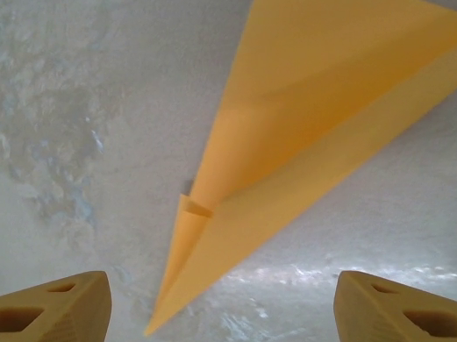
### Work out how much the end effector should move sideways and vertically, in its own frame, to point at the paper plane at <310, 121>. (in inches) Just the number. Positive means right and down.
[1.4, -1.0]

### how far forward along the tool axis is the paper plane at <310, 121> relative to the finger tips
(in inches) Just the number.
2.4

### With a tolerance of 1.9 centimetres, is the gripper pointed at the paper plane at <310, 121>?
No.

